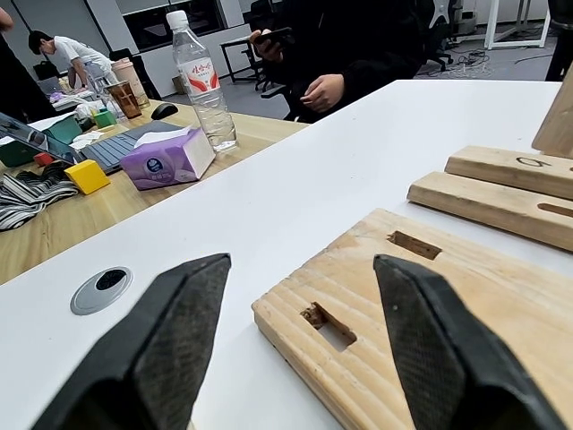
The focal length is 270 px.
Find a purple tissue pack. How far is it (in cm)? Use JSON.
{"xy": [167, 159], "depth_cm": 43.2}
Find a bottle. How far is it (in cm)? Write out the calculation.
Position in the image: (193, 62)
Opposite edges: (185, 86), (216, 74)
Size in pixels = √((216 − 185)² + (86 − 74)²) = 33 px
Physical size ≈ 5.9 cm
Depth = focal length × physical size / size in pixels = 270 × 5.9 / 33 = 48.3 cm
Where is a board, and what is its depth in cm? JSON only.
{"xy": [524, 300], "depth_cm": 15.4}
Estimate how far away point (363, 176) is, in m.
0.346
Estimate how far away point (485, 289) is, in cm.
16.4
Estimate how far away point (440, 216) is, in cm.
25.8
